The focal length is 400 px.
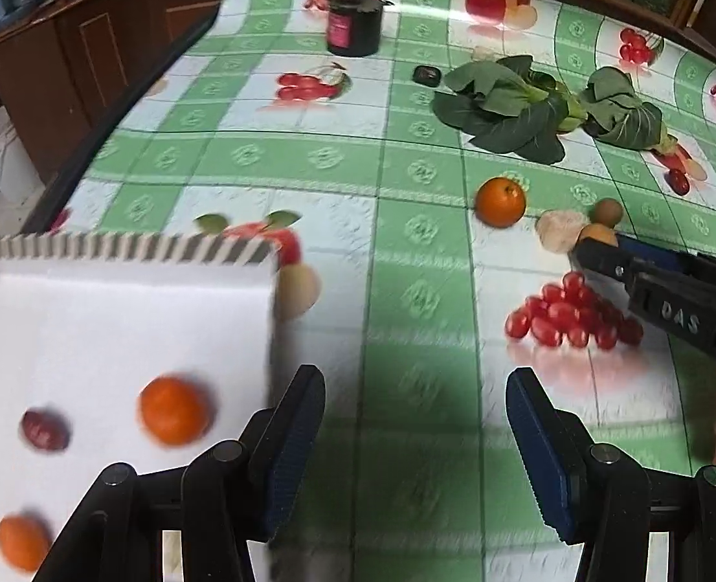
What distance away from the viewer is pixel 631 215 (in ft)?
0.847

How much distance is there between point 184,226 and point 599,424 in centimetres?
27.4

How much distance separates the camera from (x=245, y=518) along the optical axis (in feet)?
0.223

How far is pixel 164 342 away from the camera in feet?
0.632

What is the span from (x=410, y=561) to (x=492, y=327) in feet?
0.424

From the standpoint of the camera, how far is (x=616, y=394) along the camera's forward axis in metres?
0.186

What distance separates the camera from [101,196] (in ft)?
0.830

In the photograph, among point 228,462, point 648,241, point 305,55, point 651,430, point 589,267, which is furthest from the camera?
point 305,55

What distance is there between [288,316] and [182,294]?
0.062 metres

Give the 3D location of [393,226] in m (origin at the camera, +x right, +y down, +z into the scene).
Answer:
(0.022, -0.039, 0.243)

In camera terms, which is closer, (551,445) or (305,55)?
(551,445)

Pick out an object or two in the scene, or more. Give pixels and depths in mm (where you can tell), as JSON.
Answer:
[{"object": "dark red fruit", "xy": [45, 428]}, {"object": "white tray", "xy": [96, 312], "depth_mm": 197}]

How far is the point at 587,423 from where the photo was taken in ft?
0.585

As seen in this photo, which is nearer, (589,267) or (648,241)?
(589,267)

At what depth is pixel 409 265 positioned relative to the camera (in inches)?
8.98

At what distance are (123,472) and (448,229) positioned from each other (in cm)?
21.8

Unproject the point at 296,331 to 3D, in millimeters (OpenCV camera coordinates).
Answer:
(-32, 21, 206)

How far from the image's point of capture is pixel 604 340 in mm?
203
